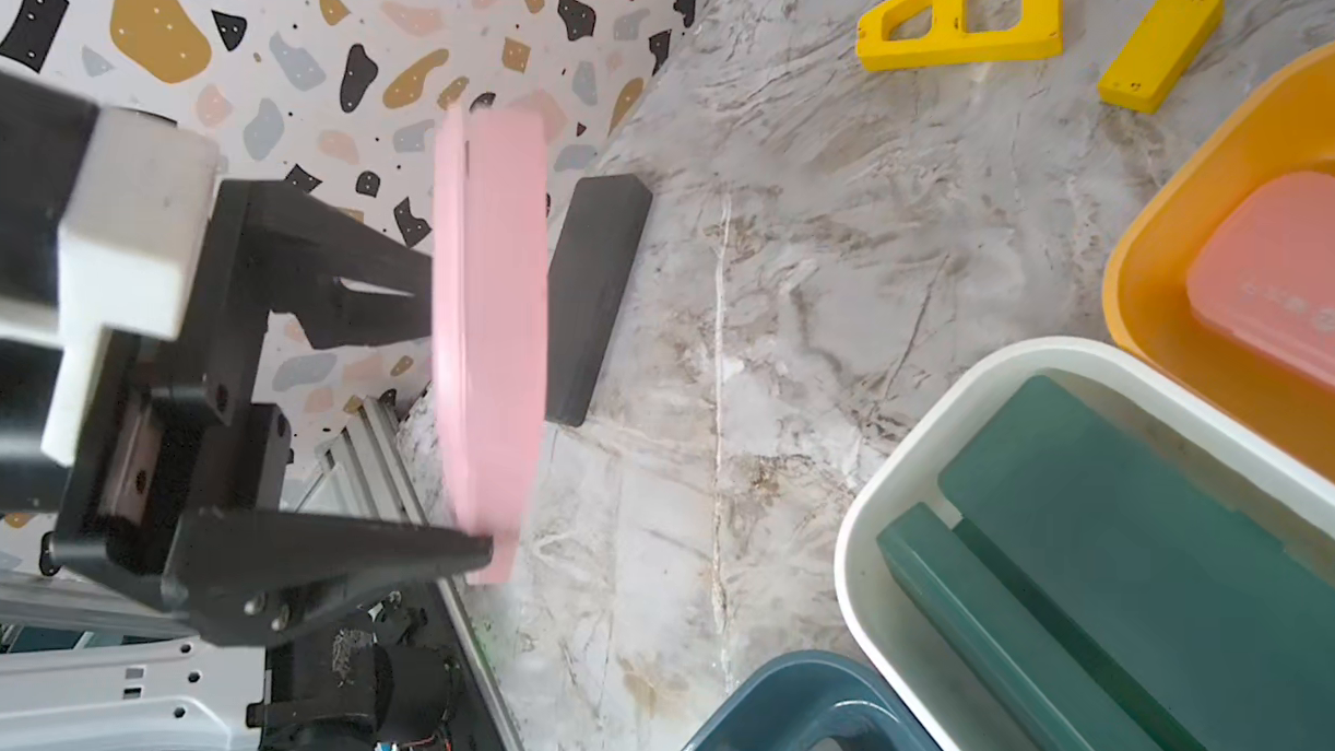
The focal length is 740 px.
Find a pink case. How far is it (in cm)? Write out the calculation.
Pixel: (489, 145)
Edge pixels: (433, 344), (545, 344)
Size in pixels = 545 − 433 = 112 px
Physical size ≈ 2.4 cm
Depth = focal length × physical size ÷ size in pixels = 740 × 2.4 ÷ 112 = 15.9 cm
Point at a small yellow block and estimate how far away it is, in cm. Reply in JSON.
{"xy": [1167, 40], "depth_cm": 38.8}
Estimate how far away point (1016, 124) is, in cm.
43.9
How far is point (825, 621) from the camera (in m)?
0.415
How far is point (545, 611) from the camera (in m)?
0.536
